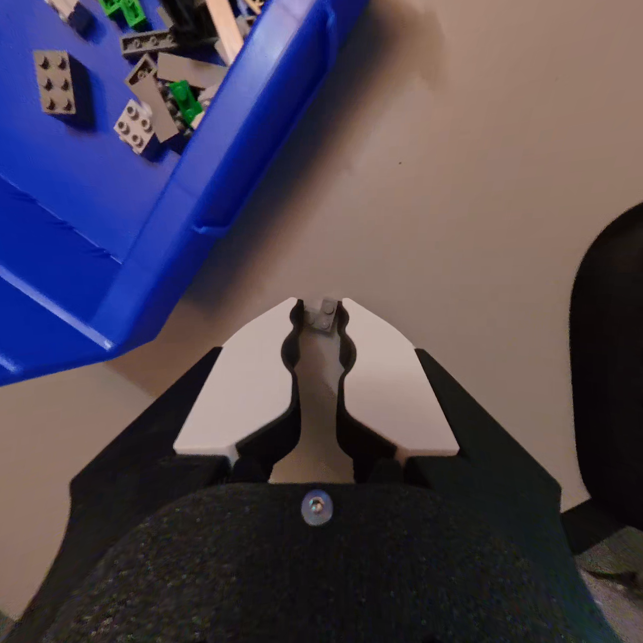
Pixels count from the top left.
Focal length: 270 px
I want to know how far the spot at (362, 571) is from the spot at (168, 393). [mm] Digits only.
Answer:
62
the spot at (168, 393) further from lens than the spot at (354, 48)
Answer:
no
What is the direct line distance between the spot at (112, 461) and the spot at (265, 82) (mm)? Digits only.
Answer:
112
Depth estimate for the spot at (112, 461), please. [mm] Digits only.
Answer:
59
